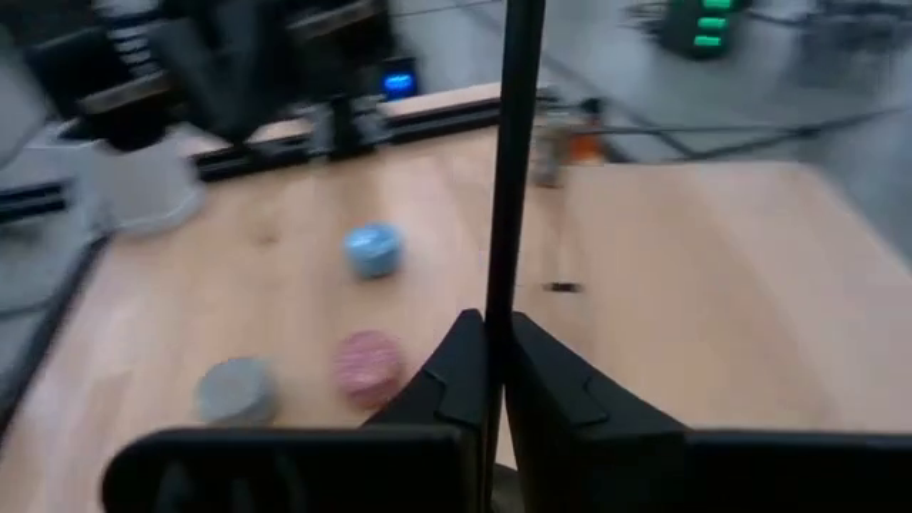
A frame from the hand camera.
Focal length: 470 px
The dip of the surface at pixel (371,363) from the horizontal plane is 1 deg.
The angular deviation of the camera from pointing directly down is 50 deg.
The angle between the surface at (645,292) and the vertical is 90 deg.
